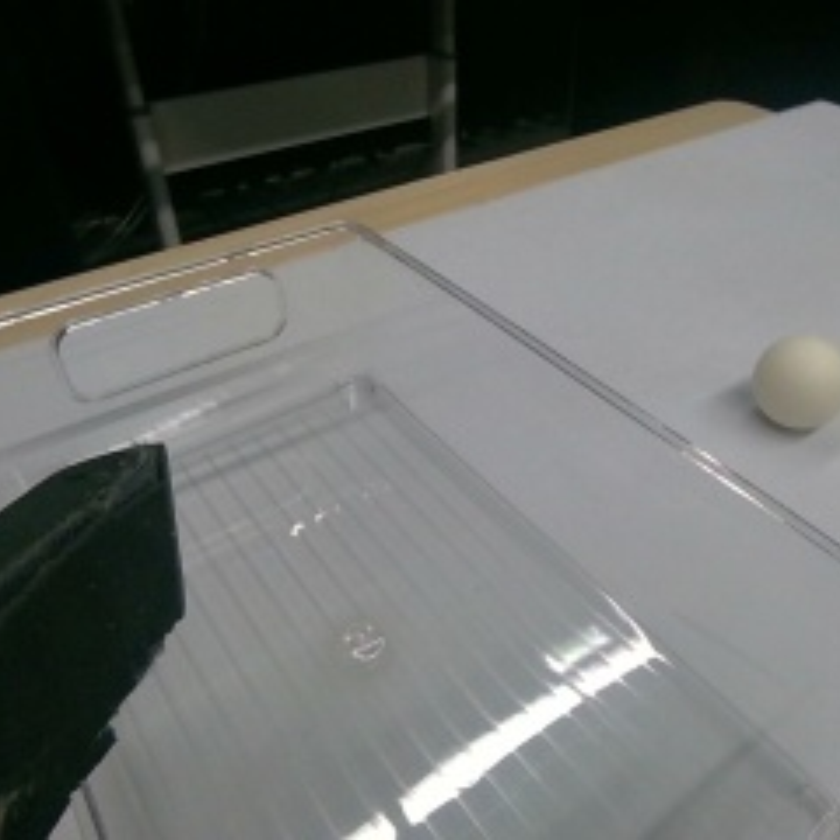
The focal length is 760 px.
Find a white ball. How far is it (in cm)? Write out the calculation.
Location: (799, 379)
Edges: (801, 337), (801, 428)
Span in the image = 428 - 337 = 91 px
Physical span ≈ 3.8 cm
Distance = focal length * physical span / span in the image = 760 * 3.8 / 91 = 31.7 cm
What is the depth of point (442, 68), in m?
1.950
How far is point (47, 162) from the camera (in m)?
1.260
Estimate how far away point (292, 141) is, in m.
1.853
